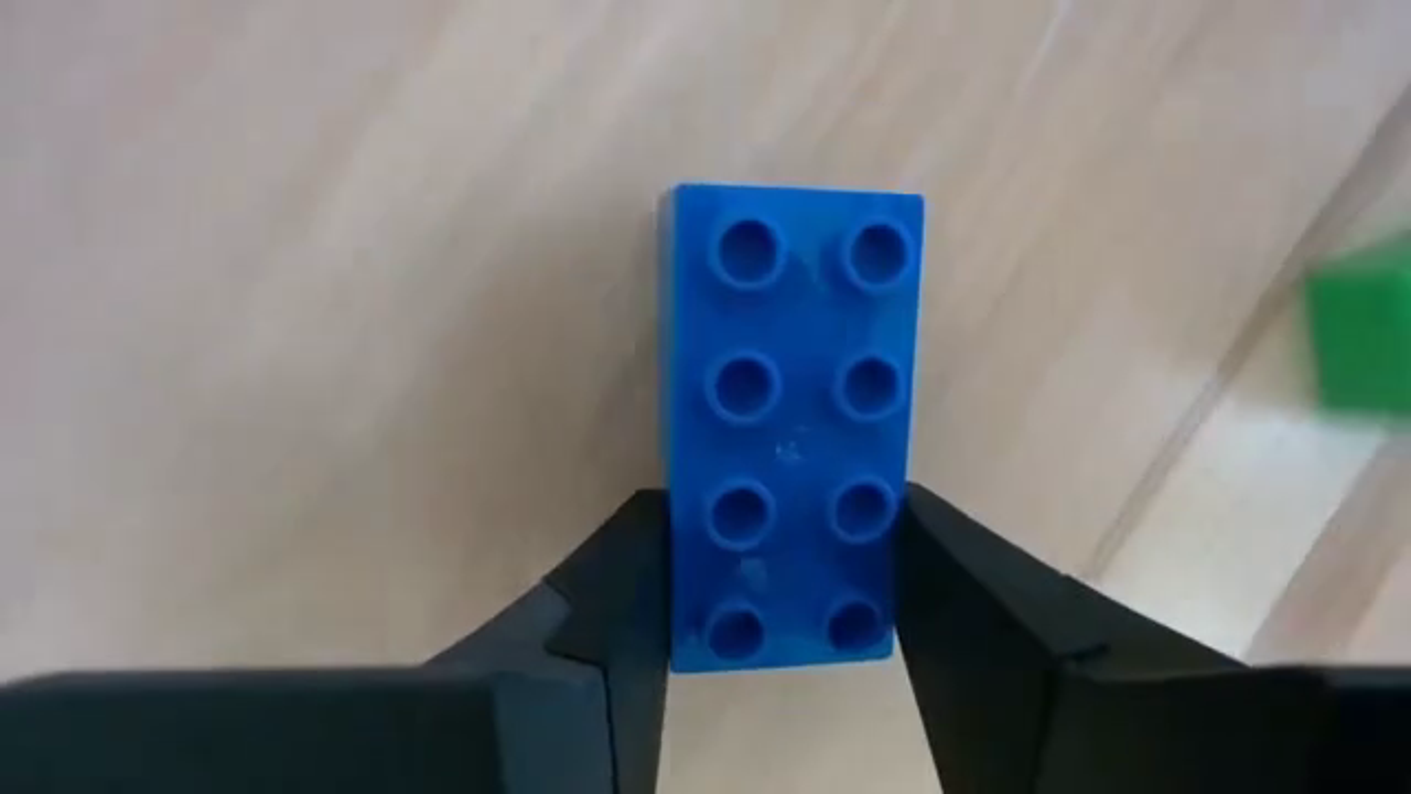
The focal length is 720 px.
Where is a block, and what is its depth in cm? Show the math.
Pixel: (790, 261)
Edge pixels: (791, 188), (791, 664)
Apparent size = 664 - 188 = 476 px
True size: about 6.2 cm
Depth = focal length * true size / apparent size = 720 * 6.2 / 476 = 9.4 cm
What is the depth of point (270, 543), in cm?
10.0
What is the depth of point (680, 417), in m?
0.09
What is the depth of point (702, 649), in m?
0.09
